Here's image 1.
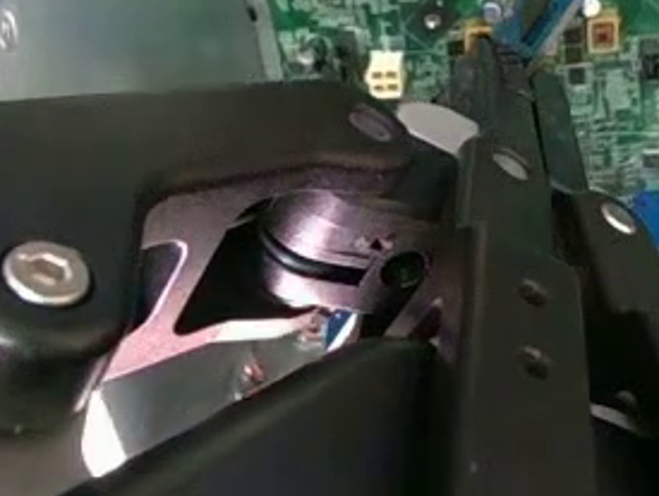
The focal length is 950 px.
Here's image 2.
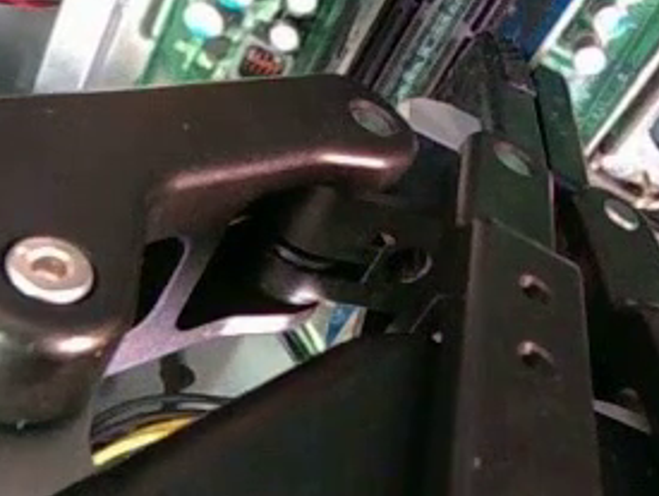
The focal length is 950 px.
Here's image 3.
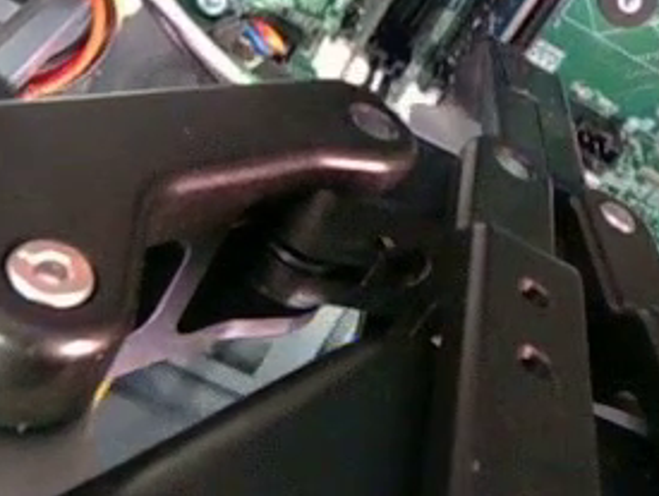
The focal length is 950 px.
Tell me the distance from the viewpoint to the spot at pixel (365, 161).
About 11.4 cm
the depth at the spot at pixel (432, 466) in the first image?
About 7.4 cm
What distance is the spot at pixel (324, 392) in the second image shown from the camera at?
About 8.2 cm
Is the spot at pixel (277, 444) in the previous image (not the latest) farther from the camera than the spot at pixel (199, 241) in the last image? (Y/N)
N
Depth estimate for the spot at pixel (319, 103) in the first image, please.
About 11.7 cm
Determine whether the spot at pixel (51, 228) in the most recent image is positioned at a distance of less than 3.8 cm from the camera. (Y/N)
N
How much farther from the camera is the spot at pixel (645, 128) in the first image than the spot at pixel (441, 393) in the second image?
21.4 cm
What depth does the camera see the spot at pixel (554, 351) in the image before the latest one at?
About 8.8 cm
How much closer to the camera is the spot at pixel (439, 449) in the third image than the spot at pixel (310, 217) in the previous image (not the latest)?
3.8 cm
